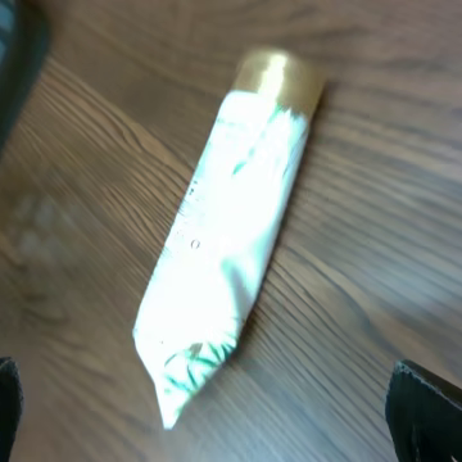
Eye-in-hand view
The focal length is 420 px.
1. Depth to the white tube, please. Tell me briefly.
Looks like 22.7 cm.
